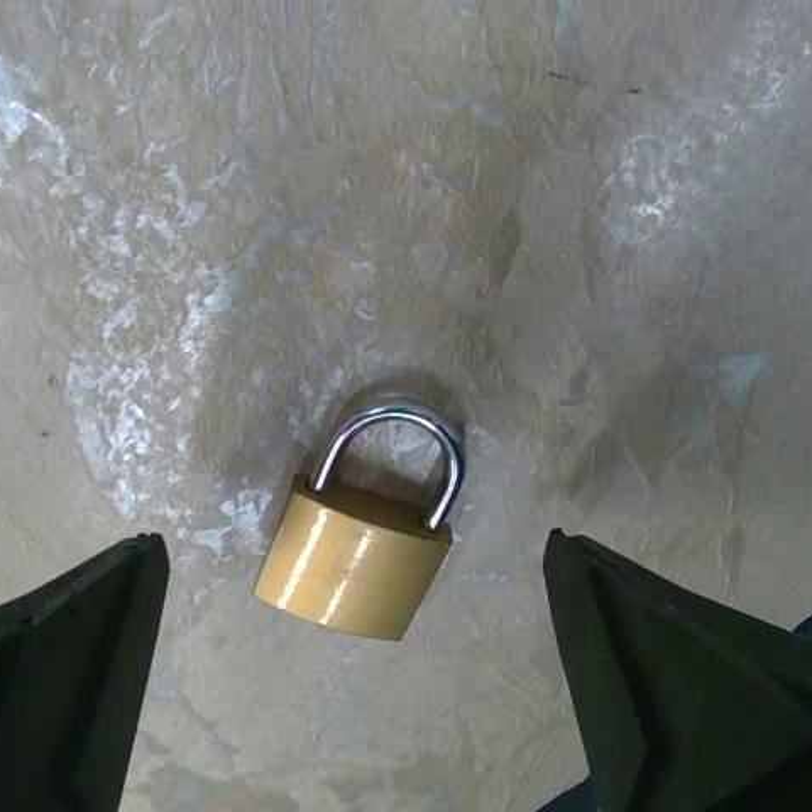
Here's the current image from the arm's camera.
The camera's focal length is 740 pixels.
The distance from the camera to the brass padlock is 15.5 cm.
